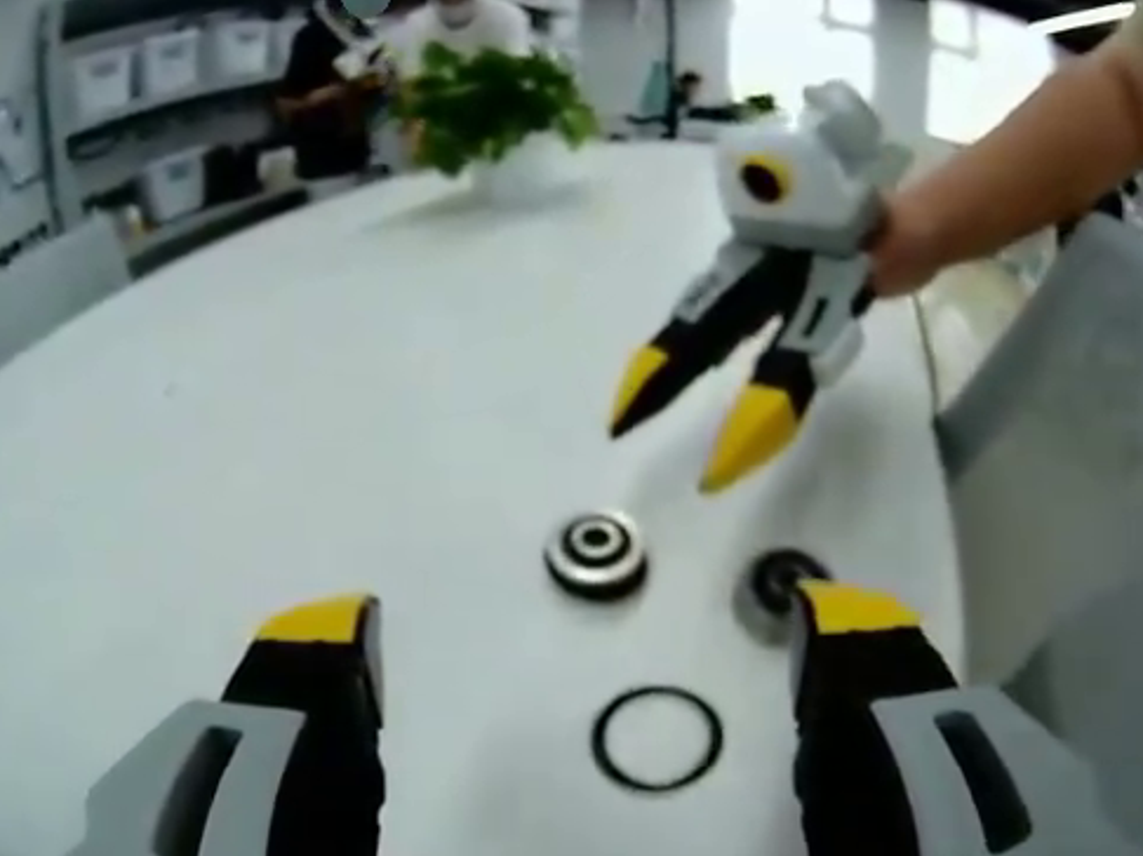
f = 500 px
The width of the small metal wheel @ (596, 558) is 4 cm.
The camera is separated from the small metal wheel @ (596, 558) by 19 cm.
